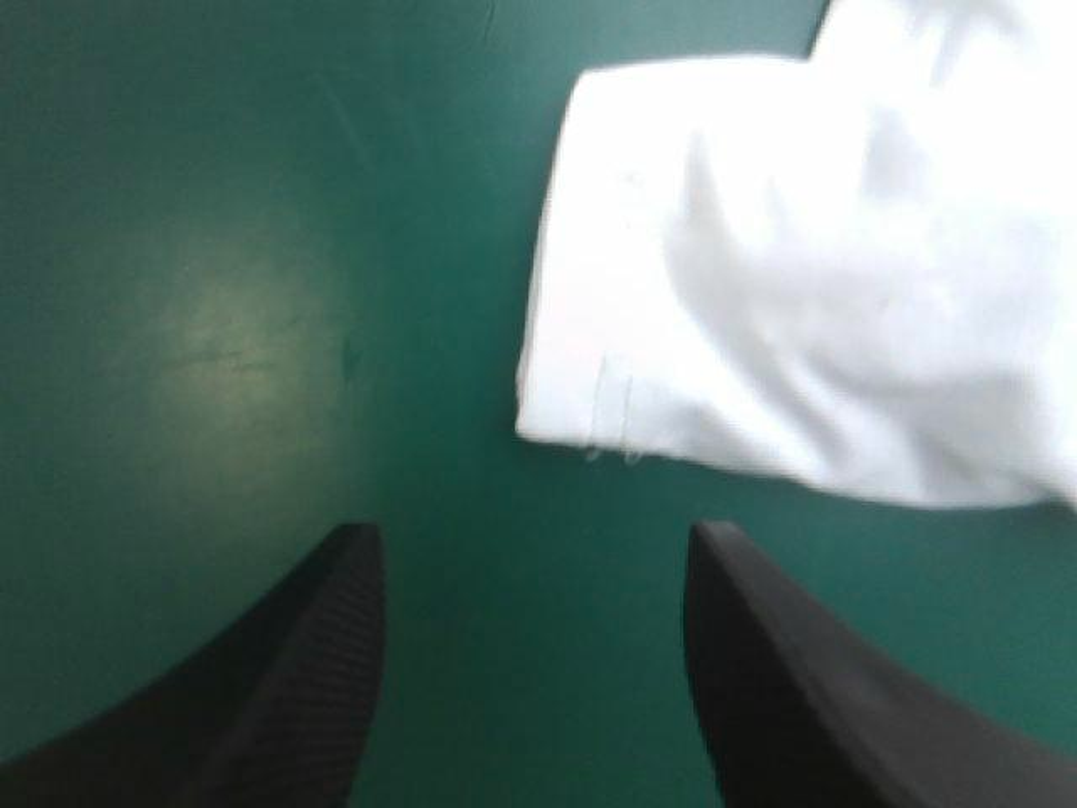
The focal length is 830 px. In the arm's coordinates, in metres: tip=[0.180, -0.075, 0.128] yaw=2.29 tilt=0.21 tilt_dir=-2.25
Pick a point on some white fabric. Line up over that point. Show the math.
White fabric: at (805, 268)
Going straight down, the gripper lands at: (548, 474)
Gap right in the image ≈ 0.050 m
Gap up in the image ≈ 0.042 m
Image right, in the arm's axes = (cos(yaw), sin(yaw)) = (cos(2.29), sin(2.29)) = (-0.659, 0.752)
Image up, in the arm's axes = (-sin(yaw), cos(yaw)) = (-0.752, -0.659)
Move = gap right · image right + gap up · image up = 0.050 · (-0.659, 0.752) + 0.042 · (-0.752, -0.659) = (-0.065, 0.010) m
New position = tip + move = (0.180, -0.075) + (-0.065, 0.010) = (0.115, -0.065) m
Distance to move = √((-0.065)² + 0.010²) = 0.066 m
Lined up before moving (within 0.02 m)? 0.066 ≥ 0.02, so no
